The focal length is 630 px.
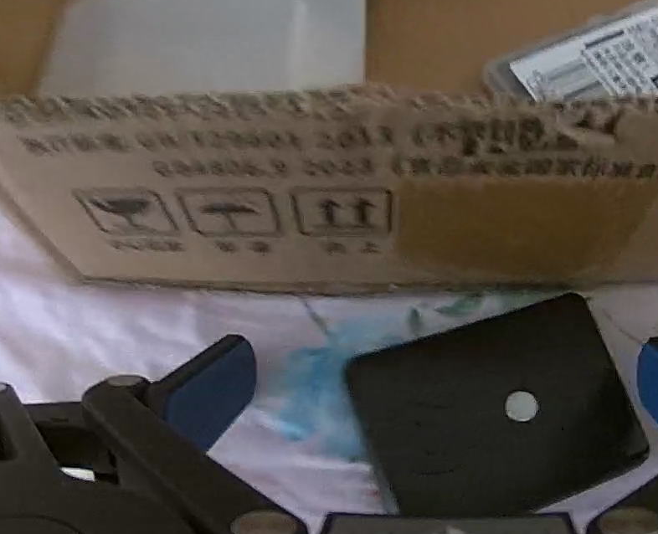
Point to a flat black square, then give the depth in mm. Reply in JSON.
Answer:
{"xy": [497, 428], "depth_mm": 144}

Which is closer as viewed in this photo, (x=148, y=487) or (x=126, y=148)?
(x=148, y=487)

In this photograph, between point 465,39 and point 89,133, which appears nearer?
point 89,133

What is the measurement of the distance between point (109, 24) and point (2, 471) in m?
0.12

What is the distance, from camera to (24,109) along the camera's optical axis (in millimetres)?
104

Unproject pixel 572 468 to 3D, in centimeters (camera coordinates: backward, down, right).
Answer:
(-13.8, 5.0, 5.7)

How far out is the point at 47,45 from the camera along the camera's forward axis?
14.4 cm

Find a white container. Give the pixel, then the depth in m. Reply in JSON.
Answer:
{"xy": [212, 44], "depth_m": 0.138}

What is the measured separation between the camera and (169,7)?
5.72 inches

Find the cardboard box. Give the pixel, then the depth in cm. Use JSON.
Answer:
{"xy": [622, 203], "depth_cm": 12.0}

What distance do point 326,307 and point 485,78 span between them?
0.08m

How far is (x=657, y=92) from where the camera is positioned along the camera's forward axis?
163 mm

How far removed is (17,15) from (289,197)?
8.3cm

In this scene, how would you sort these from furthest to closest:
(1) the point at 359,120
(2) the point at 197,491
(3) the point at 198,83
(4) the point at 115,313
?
1. (4) the point at 115,313
2. (3) the point at 198,83
3. (1) the point at 359,120
4. (2) the point at 197,491

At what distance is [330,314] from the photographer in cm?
16.7

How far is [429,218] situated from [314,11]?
0.187 ft

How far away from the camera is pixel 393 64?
18.3 cm

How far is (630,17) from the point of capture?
0.570 ft

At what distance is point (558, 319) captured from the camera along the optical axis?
0.505 feet

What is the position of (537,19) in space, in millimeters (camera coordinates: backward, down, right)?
(-188, -82, 68)
